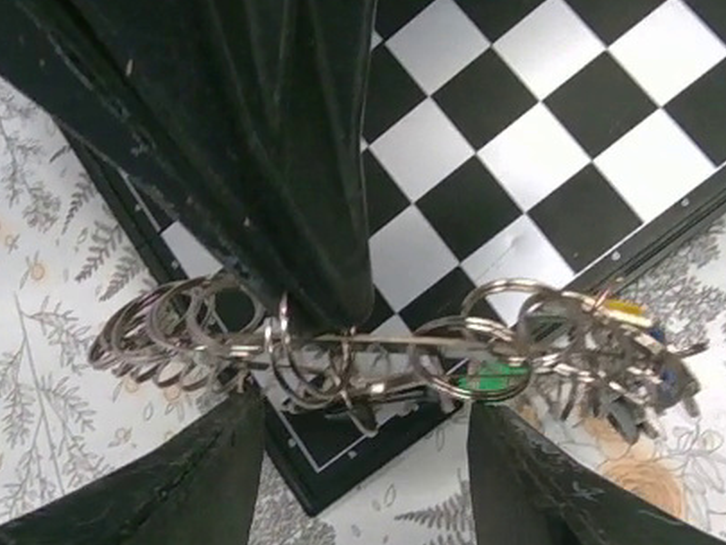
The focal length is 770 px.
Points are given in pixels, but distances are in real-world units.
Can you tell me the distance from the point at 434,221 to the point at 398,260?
0.94 inches

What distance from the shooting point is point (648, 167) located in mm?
326

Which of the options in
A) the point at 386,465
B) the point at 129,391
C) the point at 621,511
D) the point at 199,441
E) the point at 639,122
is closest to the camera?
the point at 621,511

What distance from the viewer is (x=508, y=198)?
340 mm

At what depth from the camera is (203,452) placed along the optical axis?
0.108 meters

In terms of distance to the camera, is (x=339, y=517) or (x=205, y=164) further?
(x=339, y=517)

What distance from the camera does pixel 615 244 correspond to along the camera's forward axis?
0.324 metres

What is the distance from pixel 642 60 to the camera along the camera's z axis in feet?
1.097

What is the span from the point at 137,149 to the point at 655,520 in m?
0.078

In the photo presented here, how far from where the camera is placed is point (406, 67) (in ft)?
1.194

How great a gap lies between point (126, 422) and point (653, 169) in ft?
0.928

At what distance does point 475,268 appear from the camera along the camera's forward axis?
33.9 cm

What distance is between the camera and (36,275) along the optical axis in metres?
0.429

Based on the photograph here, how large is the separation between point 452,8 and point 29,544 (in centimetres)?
33.1

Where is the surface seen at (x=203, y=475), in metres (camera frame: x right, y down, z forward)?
(-0.022, 0.027, 0.103)

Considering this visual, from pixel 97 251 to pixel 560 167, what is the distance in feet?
0.807

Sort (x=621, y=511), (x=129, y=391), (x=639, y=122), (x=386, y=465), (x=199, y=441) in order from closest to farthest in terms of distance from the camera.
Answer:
(x=621, y=511)
(x=199, y=441)
(x=639, y=122)
(x=386, y=465)
(x=129, y=391)

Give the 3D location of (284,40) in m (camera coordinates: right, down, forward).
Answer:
(-0.011, -0.031, 0.107)

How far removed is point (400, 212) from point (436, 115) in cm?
4.7

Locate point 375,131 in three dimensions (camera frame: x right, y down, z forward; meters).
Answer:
(0.006, -0.065, 0.363)

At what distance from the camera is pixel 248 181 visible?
0.103m

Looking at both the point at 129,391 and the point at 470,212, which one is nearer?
the point at 470,212

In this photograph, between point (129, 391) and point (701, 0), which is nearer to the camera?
point (701, 0)
